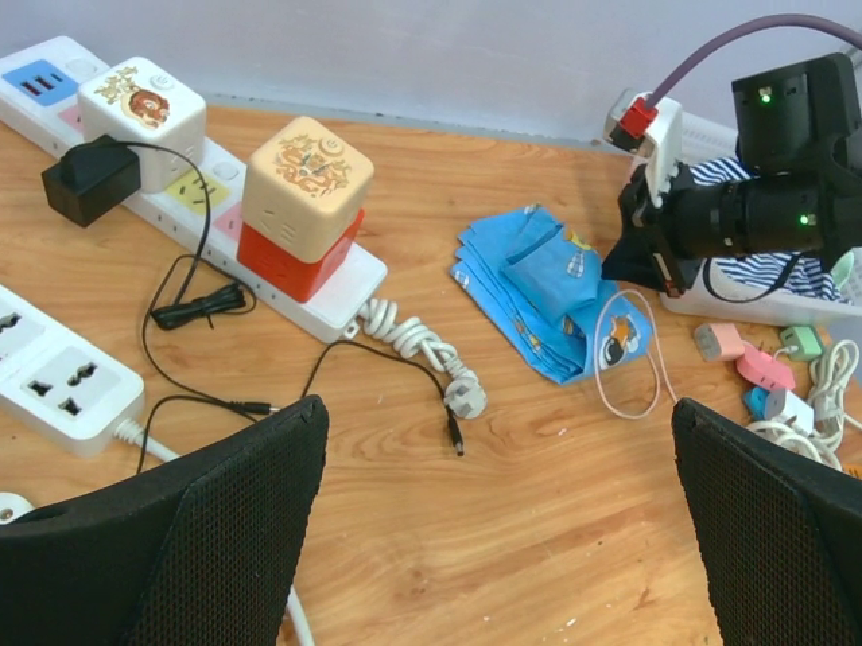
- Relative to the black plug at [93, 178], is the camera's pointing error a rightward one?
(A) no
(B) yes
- (B)
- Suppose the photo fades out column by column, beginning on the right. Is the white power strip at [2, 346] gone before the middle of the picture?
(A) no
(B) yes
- (A)
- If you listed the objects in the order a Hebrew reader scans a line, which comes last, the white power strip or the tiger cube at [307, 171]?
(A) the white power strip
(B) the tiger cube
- (A)
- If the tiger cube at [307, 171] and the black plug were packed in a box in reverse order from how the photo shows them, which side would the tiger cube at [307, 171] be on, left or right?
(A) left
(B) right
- (A)
